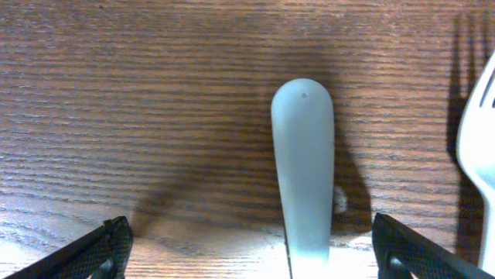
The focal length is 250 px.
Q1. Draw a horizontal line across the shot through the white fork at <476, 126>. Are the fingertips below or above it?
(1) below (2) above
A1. (1)

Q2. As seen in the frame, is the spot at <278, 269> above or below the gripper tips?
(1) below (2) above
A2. (1)

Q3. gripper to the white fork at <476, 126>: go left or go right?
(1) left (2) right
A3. (2)

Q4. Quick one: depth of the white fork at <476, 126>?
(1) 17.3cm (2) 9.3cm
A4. (2)

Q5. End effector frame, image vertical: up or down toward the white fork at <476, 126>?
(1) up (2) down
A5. (1)

